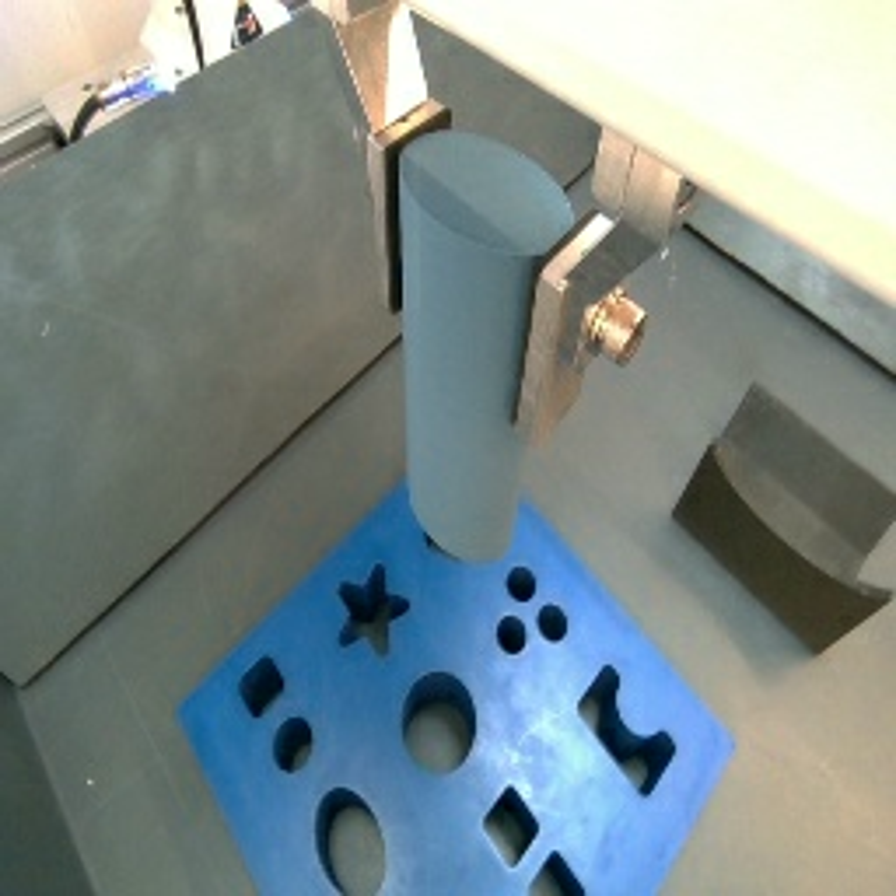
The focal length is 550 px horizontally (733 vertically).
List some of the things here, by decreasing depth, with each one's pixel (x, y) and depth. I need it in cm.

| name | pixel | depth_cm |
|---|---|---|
| dark gray curved block | [771, 498] | 38.5 |
| blue shape sorting board | [589, 768] | 30.4 |

